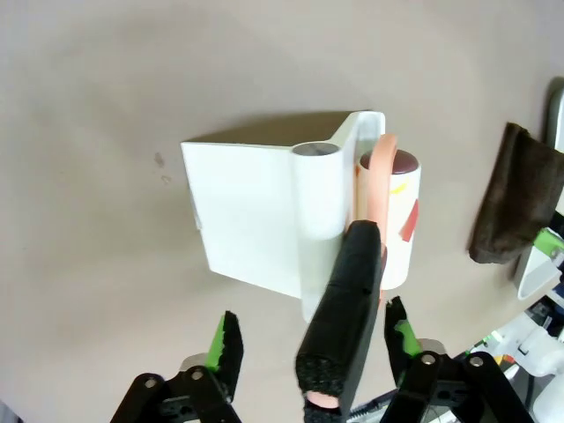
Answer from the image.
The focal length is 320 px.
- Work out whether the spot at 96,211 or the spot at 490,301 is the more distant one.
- the spot at 490,301
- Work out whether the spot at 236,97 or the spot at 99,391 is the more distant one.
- the spot at 99,391
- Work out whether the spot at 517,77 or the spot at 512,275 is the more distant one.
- the spot at 512,275
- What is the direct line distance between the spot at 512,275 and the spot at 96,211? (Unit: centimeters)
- about 57.2cm
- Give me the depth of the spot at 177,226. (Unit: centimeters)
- about 22.6cm
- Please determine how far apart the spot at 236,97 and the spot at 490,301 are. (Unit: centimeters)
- about 49.5cm
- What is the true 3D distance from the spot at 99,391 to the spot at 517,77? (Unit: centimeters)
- about 58.4cm
